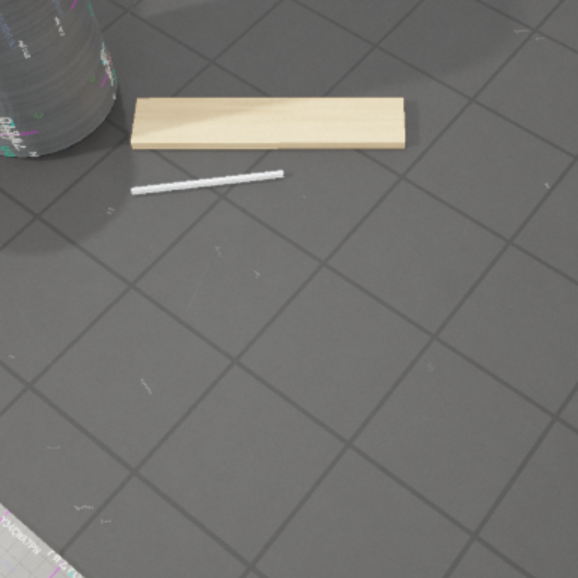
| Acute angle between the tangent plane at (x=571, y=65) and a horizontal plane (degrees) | 0 |
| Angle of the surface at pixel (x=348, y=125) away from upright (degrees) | 90 |
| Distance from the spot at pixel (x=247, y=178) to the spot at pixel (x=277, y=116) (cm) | 4 |
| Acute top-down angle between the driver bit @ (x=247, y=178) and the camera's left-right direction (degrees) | 6 |
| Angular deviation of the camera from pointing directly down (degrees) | 30 |
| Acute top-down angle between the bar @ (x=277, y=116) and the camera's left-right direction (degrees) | 2 |
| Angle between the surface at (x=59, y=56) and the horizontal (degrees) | 90 |
